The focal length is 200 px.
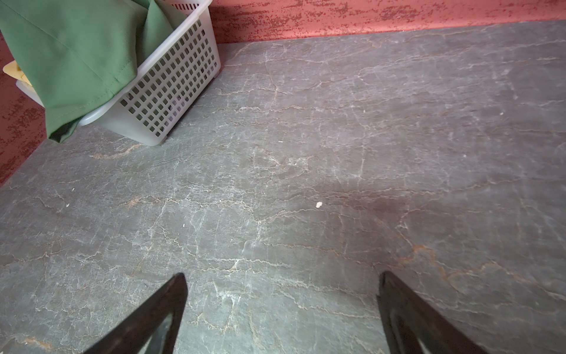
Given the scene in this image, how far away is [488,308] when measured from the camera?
5.78 inches

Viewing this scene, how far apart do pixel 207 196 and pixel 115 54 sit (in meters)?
0.20

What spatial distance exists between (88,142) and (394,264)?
562 millimetres

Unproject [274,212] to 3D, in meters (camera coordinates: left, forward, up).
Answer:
(0.006, 0.227, -0.042)

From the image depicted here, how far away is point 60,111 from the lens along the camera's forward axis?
23.7 cm

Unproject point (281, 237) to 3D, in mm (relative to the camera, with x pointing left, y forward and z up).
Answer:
(-2, 213, -64)

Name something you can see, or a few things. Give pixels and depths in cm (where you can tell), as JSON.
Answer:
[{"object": "white basket", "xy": [171, 91], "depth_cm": 30.3}, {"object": "green skirt", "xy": [70, 54], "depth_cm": 23.1}, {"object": "pale crumb", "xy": [319, 205], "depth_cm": 21.7}, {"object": "red wall", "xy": [337, 16], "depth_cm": 34.1}, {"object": "grey table", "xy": [337, 153], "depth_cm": 23.9}, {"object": "yellow skirt", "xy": [14, 70]}]

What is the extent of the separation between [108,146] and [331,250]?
0.44 meters

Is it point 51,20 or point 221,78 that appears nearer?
point 51,20

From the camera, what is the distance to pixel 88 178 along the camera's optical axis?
35.2 cm

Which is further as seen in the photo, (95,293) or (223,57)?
(223,57)

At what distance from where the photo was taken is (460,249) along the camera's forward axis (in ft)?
0.55

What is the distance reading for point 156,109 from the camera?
0.29 m

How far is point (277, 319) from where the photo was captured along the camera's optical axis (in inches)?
7.12

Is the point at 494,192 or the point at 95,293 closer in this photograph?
the point at 494,192

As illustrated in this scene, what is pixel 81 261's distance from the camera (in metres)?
0.27

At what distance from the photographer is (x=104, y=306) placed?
0.765 feet
